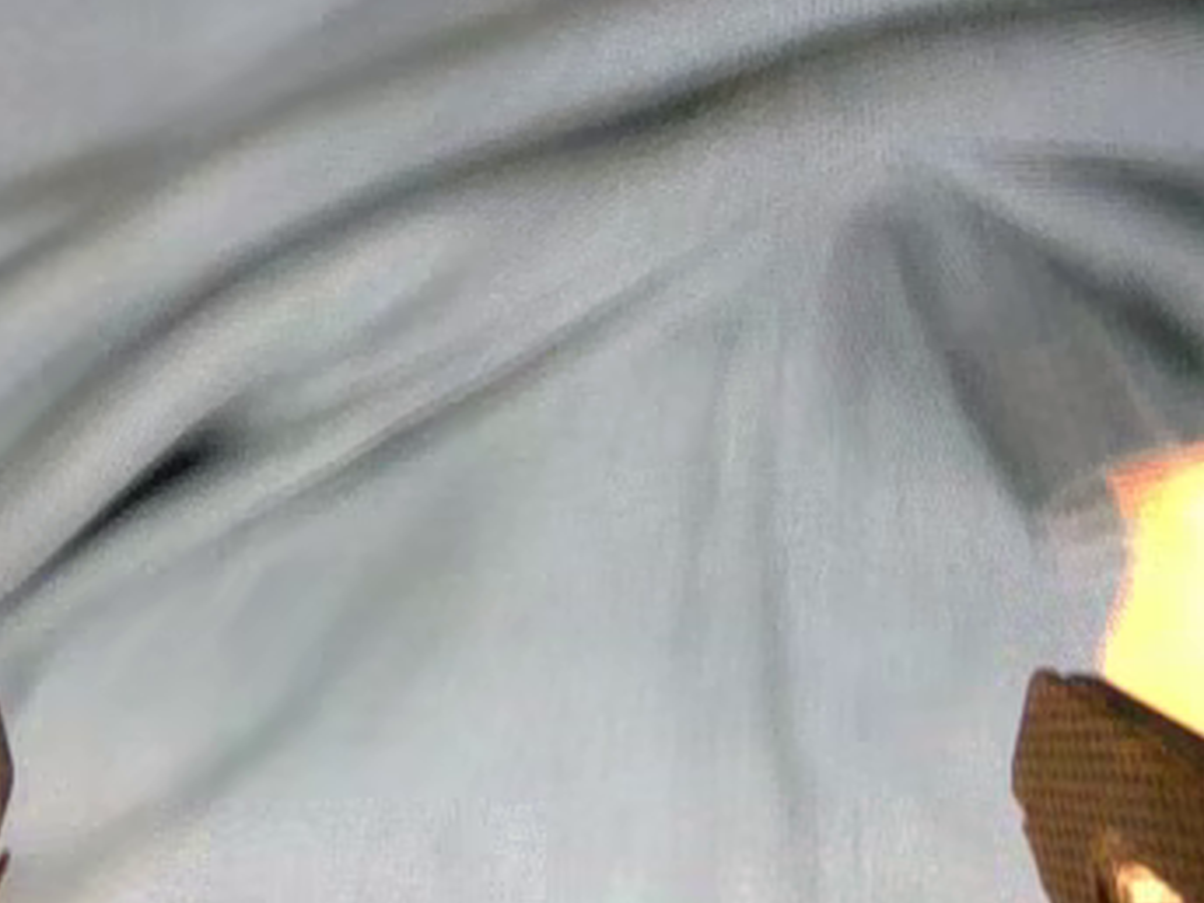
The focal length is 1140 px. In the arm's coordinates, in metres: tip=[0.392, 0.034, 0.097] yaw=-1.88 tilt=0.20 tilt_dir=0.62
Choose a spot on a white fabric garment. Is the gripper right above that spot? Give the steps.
White fabric garment: pixel (362, 208)
Where the gripper would land: (643, 313)
Offset right in the picture ~ -0.050 m
Offset up in the picture ~ 0.016 m
Picture right, in the arm's axes = (cos(yaw), sin(yaw)) = (cos(-1.88), sin(-1.88)) = (-0.304, -0.953)
Picture up, in the arm's axes = (-sin(yaw), cos(yaw)) = (0.953, -0.304)
Move = offset right * picture right + offset up * picture up = -0.050 * (-0.304, -0.953) + 0.016 * (0.953, -0.304) = (0.030, 0.043) m
New position = tip + move = (0.392, 0.034) + (0.030, 0.043) = (0.422, 0.077) m
Length of the move = sqrt(0.030**2 + 0.043**2) = 0.052 m
Lined up (within 0.02 m)? 0.052 >= 0.02, so no
